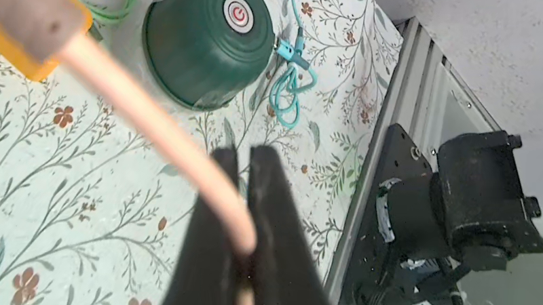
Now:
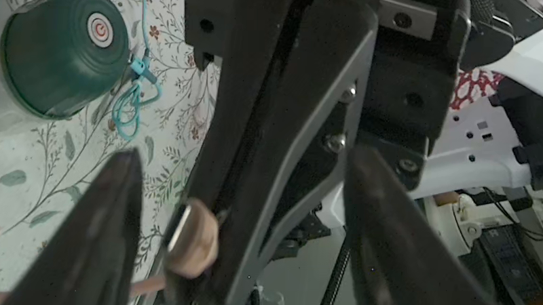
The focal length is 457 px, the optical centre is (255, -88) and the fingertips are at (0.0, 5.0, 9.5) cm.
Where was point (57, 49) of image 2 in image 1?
[195, 39]
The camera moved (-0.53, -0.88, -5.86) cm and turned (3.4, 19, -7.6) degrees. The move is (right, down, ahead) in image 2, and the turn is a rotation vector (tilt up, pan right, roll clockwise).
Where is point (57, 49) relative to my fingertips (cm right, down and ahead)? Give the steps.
In image 1: (195, 39)
Lens distortion: small
Corrected for the turn = (195, 39) rotated by (-3.4, -19, 7.6) degrees = (3, 64)
Parallax in x = 3 - 57 = -54 px
Pixels from centre = 3 - 255 = -252 px
Depth = (focal length * move right - pixels from centre * move ahead) / parallax = (457 * (-0.53) - (-252) * (-5.86)) / (-54) = (-242.21 - 1476.72) / (-54) = -1718.93 / (-54) = 31.8 cm
Right of the camera: about -13.8 cm
Down from the camera: about 9.0 cm
From the fingertips = (right, down, depth) - fingertips = (-13.8, 9.0, 31.8) - (0.0, 5.0, 9.5) = (-13.8, 4.0, 22.3) cm
If I closed now, would that point be between the fingertips? no
